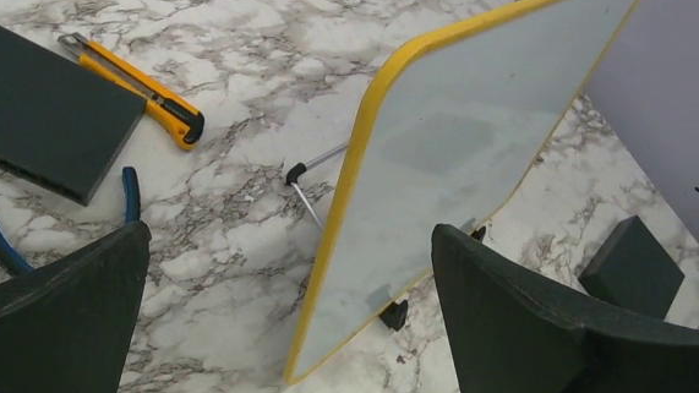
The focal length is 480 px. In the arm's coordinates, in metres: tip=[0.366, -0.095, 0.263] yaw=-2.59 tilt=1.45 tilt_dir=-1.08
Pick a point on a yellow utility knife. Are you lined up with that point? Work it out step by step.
Yellow utility knife: at (175, 114)
Going straight down, the gripper lands at: (161, 371)
Offset right in the picture: about -0.024 m, after correcting for the viewing angle (in raw pixels, the point is right of the landing spot)
Offset up in the picture: about 0.205 m
Picture right, in the arm's axes = (cos(yaw), sin(yaw)) = (cos(-2.59), sin(-2.59)) = (-0.852, -0.524)
Picture up, in the arm's axes = (-sin(yaw), cos(yaw)) = (0.524, -0.852)
Move = offset right * picture right + offset up * picture up = -0.024 * (-0.852, -0.524) + 0.205 * (0.524, -0.852) = (0.128, -0.162) m
Target = tip + move = (0.366, -0.095) + (0.128, -0.162) = (0.494, -0.257) m
Distance to move = sqrt(0.128^2 + (-0.162)^2) = 0.206 m
Lined up (within 0.02 m)? 0.206 >= 0.02, so no
